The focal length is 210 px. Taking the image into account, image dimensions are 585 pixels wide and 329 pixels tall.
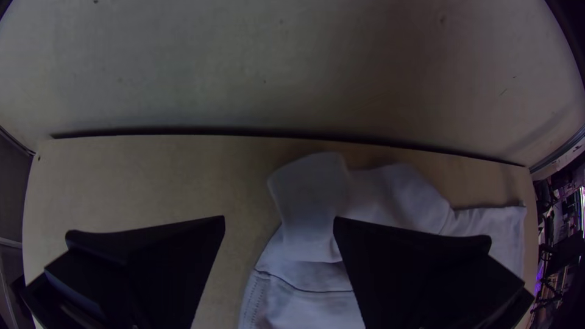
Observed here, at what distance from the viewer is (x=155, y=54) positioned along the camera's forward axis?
0.372ft

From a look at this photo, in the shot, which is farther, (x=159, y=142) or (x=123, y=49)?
(x=159, y=142)

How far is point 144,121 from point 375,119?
0.23m

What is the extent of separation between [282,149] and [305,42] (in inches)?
3.79

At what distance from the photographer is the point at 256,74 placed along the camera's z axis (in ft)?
0.47

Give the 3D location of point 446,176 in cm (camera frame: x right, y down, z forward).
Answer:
(21.5, 1.3, 20.7)

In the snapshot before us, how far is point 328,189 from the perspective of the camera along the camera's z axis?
143 millimetres

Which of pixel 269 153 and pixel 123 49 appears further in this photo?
pixel 269 153

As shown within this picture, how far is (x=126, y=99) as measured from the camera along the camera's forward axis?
0.489 ft

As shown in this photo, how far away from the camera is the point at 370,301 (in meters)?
0.07

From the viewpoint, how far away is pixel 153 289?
0.05m

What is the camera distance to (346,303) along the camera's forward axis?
0.13 m

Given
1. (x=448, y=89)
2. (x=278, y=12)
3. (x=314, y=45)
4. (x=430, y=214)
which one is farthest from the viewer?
(x=430, y=214)

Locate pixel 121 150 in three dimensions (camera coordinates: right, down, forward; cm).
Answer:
(-15.5, -1.7, 16.4)

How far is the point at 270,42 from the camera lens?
11.8cm

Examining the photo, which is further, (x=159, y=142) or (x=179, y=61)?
(x=159, y=142)

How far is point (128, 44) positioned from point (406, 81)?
21.5cm

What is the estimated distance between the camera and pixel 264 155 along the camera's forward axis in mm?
183

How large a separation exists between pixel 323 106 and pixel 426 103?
0.11m

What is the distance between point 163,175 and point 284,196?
0.11m

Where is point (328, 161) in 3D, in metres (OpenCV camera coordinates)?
(0.036, -0.004, 0.149)

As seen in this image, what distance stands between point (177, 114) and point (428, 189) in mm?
253

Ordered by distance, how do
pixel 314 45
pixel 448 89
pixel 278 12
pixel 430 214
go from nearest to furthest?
pixel 278 12, pixel 314 45, pixel 448 89, pixel 430 214
